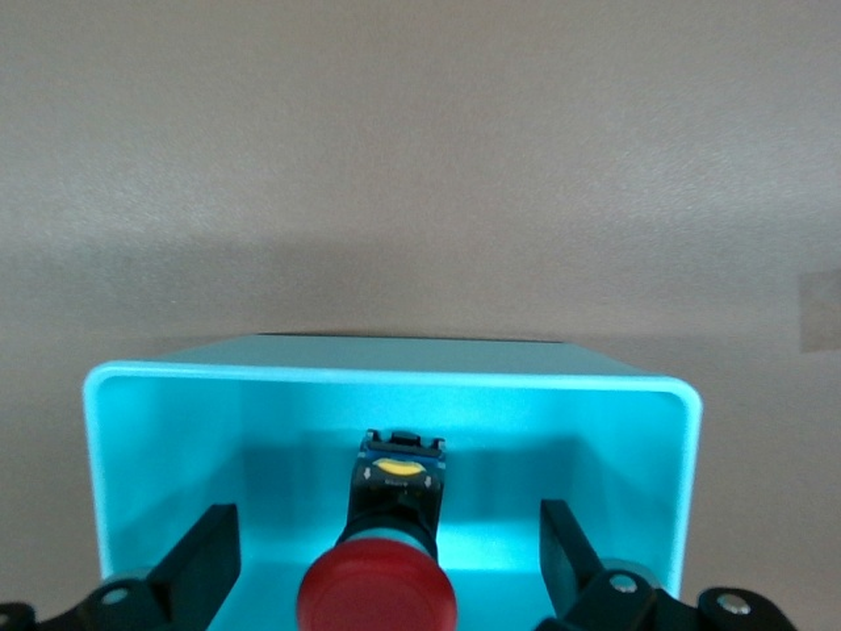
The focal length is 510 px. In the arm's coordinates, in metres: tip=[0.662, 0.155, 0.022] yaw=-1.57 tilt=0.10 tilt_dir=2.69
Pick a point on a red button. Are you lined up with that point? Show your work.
Red button: pixel (379, 598)
Where the gripper would land: (400, 471)
Error right in the image ≈ 0.002 m
Error up in the image ≈ 0.010 m, after correcting for the viewing angle (in raw pixels, the point is below the landing spot)
Image right, in the arm's axes = (cos(yaw), sin(yaw)) = (cos(-1.57), sin(-1.57)) = (0.001, -1.000)
Image up, in the arm's axes = (-sin(yaw), cos(yaw)) = (1.000, 0.001)
Move = error right × image right + error up × image up = 0.002 × (0.001, -1.000) + 0.010 × (1.000, 0.001) = (0.010, -0.002) m
Goal = tip + move = (0.662, 0.155) + (0.010, -0.002) = (0.672, 0.153) m
Length of the move = √(0.010² + (-0.002)²) = 0.010 m
Lined up (within 0.02 m)? 0.010 < 0.02, so yes
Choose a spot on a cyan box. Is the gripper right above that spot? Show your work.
Cyan box: pixel (394, 379)
Where the gripper would land: (400, 471)
Error right in the image ≈ 0.006 m
Error up in the image ≈ 0.057 m
Image right, in the arm's axes = (cos(yaw), sin(yaw)) = (cos(-1.57), sin(-1.57)) = (0.001, -1.000)
Image up, in the arm's axes = (-sin(yaw), cos(yaw)) = (1.000, 0.001)
Move = error right × image right + error up × image up = 0.006 × (0.001, -1.000) + 0.057 × (1.000, 0.001) = (0.057, -0.006) m
Goal = tip + move = (0.662, 0.155) + (0.057, -0.006) = (0.719, 0.149) m
Length of the move = √(0.057² + (-0.006)²) = 0.057 m
Lined up (within 0.02 m)? 0.057 ≥ 0.02, so no
